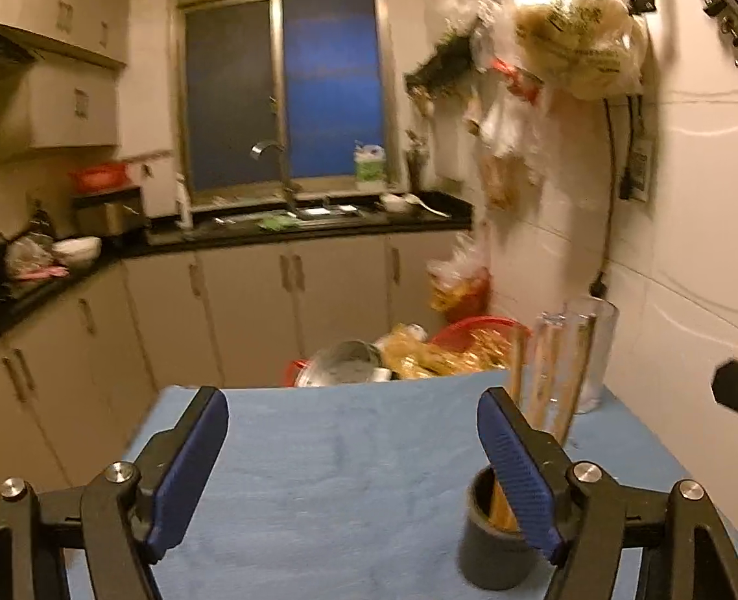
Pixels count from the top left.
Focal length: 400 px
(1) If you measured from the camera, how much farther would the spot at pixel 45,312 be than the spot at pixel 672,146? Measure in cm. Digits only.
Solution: 45.0
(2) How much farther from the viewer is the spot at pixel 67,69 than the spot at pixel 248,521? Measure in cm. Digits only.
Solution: 77.6
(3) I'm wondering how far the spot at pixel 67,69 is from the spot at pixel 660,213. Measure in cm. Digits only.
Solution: 206.3
